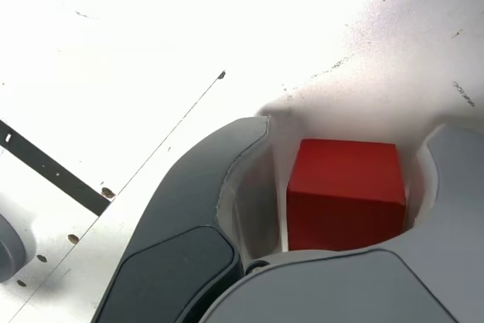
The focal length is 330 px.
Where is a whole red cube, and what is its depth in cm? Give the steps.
Position in the image: (345, 196)
Edges: (286, 195), (404, 195)
Size in the image = 404 - 286 = 118 px
Physical size ≈ 3.9 cm
Distance from the camera = focal length × physical size / size in the image = 330 × 3.9 / 118 = 10.9 cm
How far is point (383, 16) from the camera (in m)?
0.117
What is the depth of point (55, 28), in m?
0.149
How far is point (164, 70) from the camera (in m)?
0.147
